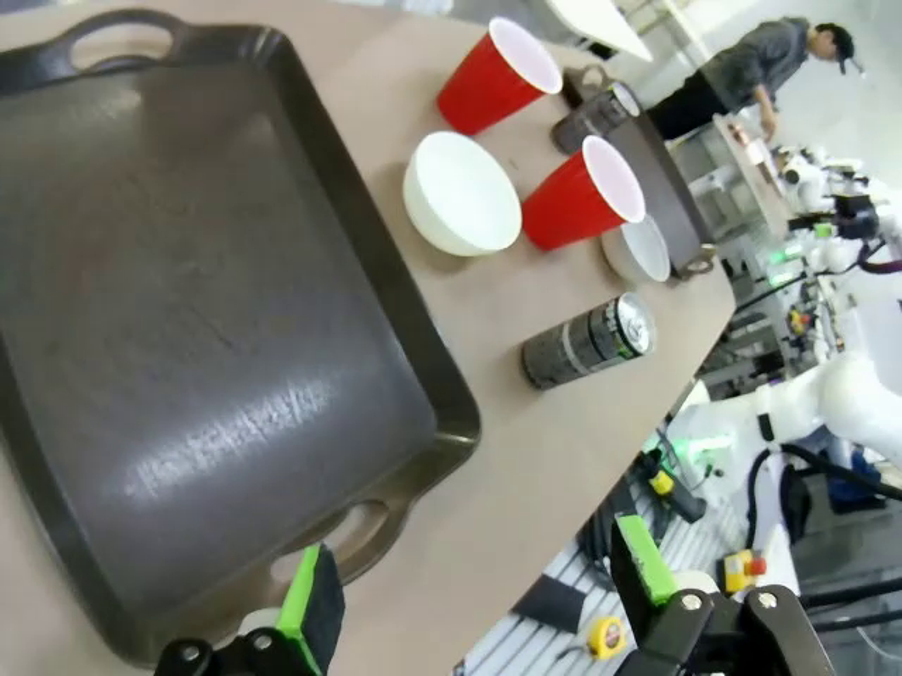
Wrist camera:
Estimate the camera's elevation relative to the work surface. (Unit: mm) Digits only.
293
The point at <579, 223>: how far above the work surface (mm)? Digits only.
64
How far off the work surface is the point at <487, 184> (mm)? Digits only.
49
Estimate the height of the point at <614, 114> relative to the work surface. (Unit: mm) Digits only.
95
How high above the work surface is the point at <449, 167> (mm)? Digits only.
49
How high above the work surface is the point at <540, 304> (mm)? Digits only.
0
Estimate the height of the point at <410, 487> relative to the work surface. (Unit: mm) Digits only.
19
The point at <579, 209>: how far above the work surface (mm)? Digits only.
76
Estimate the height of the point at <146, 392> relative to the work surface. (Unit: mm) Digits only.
0
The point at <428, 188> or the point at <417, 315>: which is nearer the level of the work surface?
point at <417, 315>
